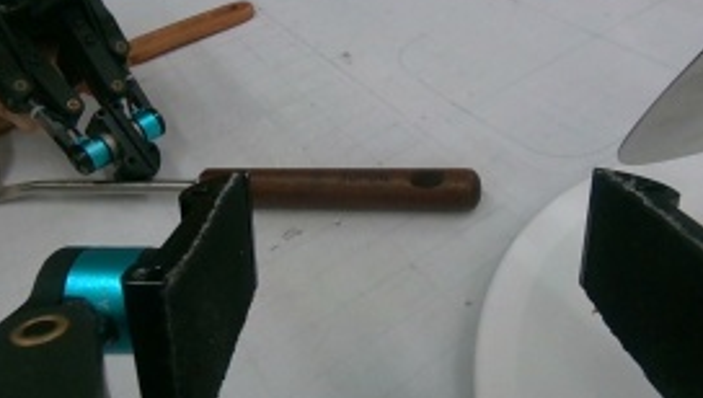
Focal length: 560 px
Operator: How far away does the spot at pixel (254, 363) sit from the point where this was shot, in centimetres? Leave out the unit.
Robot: 20.6
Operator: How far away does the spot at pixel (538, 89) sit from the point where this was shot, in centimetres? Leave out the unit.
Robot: 29.1
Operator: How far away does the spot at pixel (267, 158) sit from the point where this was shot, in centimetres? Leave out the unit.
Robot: 28.9
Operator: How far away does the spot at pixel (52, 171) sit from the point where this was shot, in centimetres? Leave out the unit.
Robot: 31.2
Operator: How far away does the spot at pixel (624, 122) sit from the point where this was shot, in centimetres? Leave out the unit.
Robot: 26.1
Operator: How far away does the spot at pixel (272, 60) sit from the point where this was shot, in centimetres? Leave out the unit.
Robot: 36.0
